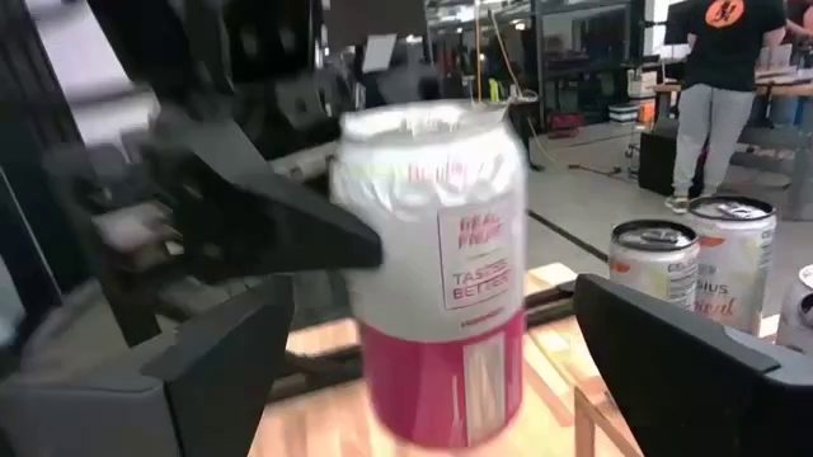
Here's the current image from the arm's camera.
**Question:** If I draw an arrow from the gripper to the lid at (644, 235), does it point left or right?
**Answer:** right

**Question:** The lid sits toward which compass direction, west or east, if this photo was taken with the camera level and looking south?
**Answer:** west

